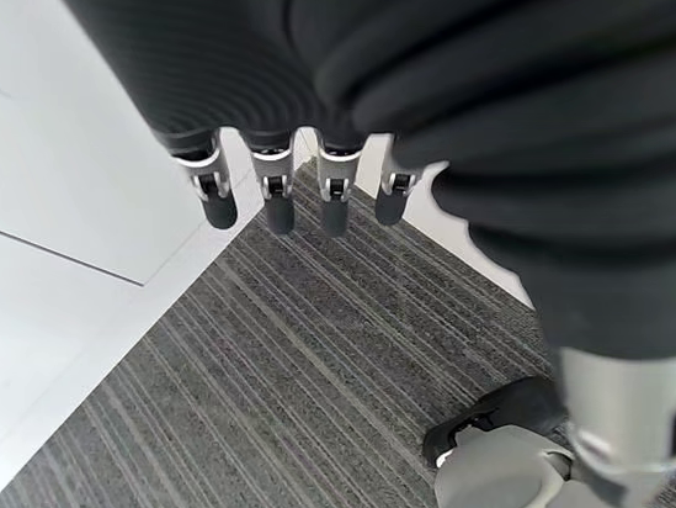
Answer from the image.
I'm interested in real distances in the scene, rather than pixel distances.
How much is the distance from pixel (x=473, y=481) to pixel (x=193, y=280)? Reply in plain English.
The distance from pixel (x=473, y=481) to pixel (x=193, y=280) is 580 millimetres.

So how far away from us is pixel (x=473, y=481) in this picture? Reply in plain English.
Relative to the camera, pixel (x=473, y=481) sits at a depth of 277 millimetres.

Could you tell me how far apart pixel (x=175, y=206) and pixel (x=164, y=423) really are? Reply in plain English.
The 3D distance between pixel (x=175, y=206) and pixel (x=164, y=423) comes to 369 millimetres.

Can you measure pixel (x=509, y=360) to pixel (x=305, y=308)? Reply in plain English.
The distance separating pixel (x=509, y=360) and pixel (x=305, y=308) is roughly 307 millimetres.

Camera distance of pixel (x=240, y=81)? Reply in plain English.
The range from the camera to pixel (x=240, y=81) is 74 millimetres.

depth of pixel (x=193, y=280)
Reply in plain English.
In this image, the depth of pixel (x=193, y=280) is roughly 711 millimetres.

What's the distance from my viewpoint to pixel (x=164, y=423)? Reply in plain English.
The depth of pixel (x=164, y=423) is 647 millimetres.

